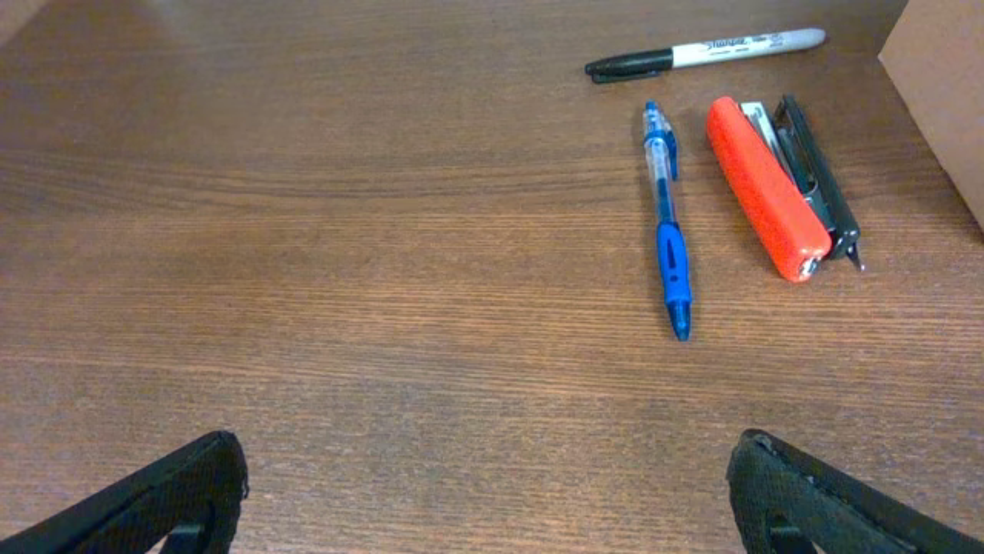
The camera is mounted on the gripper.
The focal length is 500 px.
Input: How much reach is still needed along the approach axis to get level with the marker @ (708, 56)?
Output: 24.9 cm
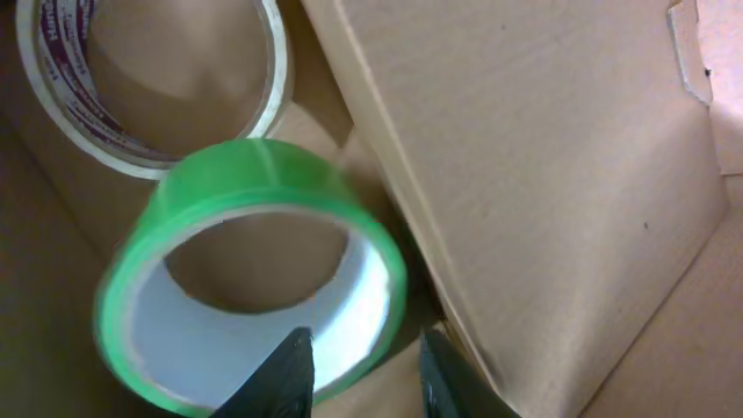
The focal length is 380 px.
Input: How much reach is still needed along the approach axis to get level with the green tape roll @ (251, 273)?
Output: 5.5 cm
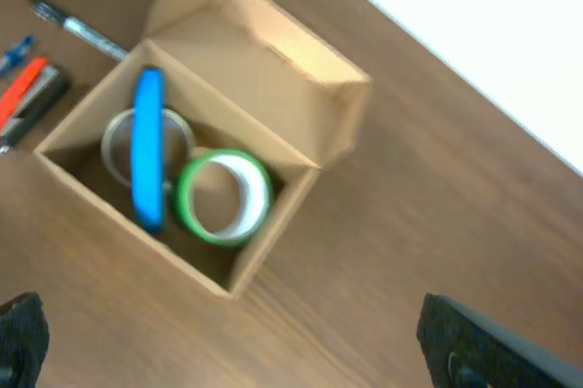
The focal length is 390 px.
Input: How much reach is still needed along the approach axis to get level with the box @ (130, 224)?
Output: 18.6 cm
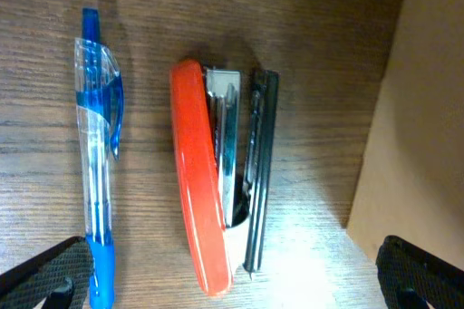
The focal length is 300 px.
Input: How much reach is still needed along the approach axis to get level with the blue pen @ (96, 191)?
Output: 2.8 cm
